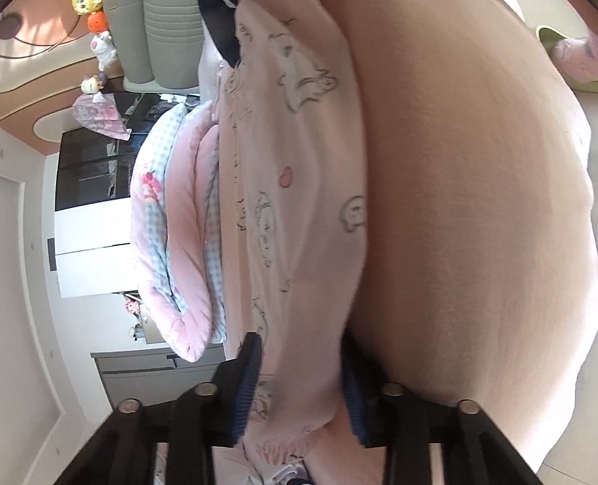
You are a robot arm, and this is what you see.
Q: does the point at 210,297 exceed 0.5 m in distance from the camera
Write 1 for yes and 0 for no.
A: 1
